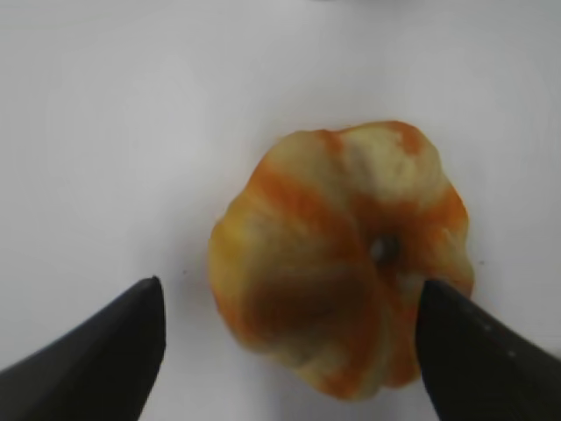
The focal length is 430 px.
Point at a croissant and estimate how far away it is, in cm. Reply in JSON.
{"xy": [342, 258], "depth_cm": 13.5}
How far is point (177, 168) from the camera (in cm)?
16.9
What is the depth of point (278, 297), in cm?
13.4
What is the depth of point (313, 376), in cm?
14.1
